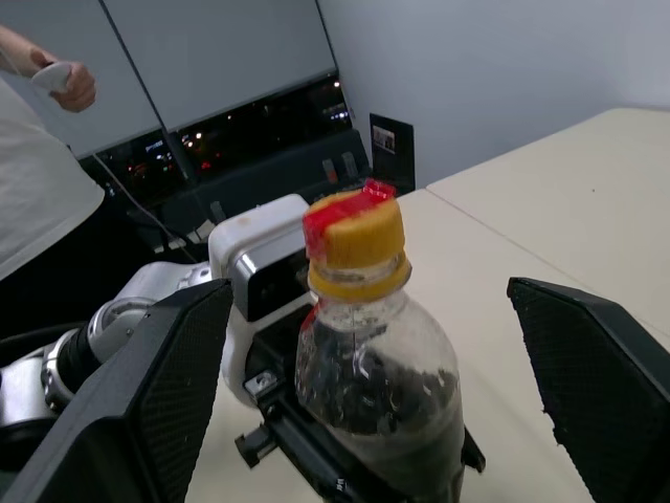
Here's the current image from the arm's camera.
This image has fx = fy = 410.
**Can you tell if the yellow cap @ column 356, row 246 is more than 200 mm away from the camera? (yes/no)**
No

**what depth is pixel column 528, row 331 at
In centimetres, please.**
About 9.6 cm

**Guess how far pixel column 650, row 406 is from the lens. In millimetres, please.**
About 60 mm

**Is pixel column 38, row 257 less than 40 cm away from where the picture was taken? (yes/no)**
No

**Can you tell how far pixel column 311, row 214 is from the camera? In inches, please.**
About 4.2 in

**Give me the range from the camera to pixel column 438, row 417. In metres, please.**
About 0.121 m

